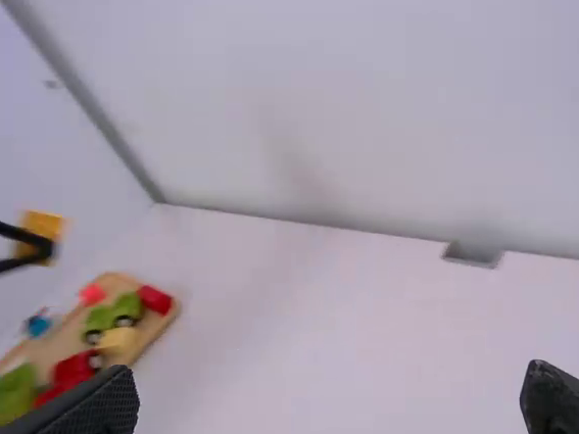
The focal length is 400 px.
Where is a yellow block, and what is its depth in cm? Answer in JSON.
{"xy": [115, 340], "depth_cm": 55.7}
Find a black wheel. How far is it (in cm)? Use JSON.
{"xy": [91, 336], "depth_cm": 58.5}
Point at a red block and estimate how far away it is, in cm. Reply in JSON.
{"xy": [156, 300], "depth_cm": 57.4}
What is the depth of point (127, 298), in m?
0.613
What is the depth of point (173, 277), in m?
0.669
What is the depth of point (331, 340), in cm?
44.9
